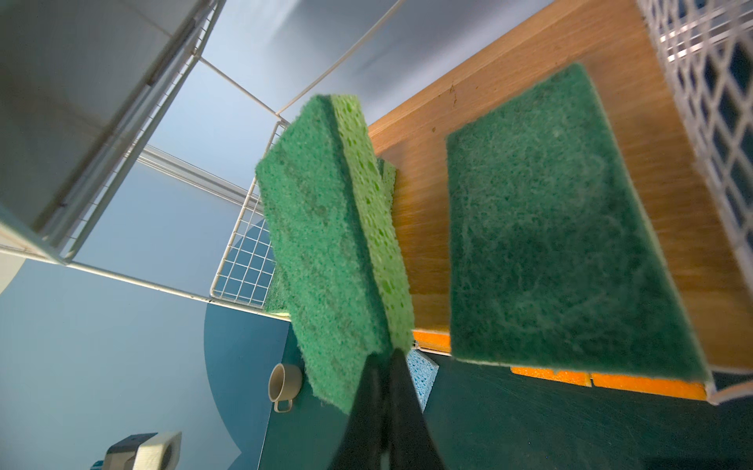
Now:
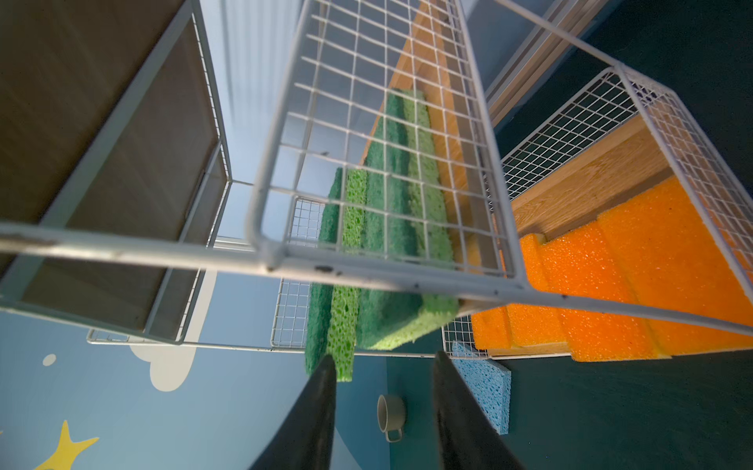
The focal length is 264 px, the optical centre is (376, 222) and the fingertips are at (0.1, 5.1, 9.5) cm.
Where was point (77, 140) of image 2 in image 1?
out of view
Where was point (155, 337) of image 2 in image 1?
[45, 245]
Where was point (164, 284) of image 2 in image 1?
[88, 171]
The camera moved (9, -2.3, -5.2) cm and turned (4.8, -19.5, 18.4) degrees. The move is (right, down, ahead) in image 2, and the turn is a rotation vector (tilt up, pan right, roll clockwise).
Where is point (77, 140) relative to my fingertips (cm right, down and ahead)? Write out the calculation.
In image 1: out of view, so can't triangulate
Estimated depth: about 11.5 cm
Right of the camera: about -13.1 cm
Down from the camera: about -3.3 cm
Offset = (right, down, depth) - fingertips = (-13.1, -3.3, 11.5) - (0.1, 5.1, 9.5) = (-13.2, -8.4, 2.0) cm
Between the fingers? no
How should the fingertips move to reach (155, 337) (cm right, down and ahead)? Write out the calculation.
In image 1: (45, 245)
Lens distortion: small
Corrected for the turn = (45, 245) rotated by (-4.8, 19.5, -18.4) degrees = (226, 325)
Disparity in x = 226 - 155 = 71 px
Pixels from centre = 226 - 376 = -150 px
Depth = (focal length * move right - pixels from centre * move ahead) / disparity = (264 * 9 - (-150) * (-5.2)) / 71 = (2376 - 780) / 71 = 1596 / 71 = 22.5 cm
Right of the camera: about -18.9 cm
Down from the camera: about 9.2 cm
Offset = (right, down, depth) - fingertips = (-18.9, 9.2, 22.5) - (0.1, 5.1, 9.5) = (-19.0, 4.1, 13.0) cm
Between the fingers? no
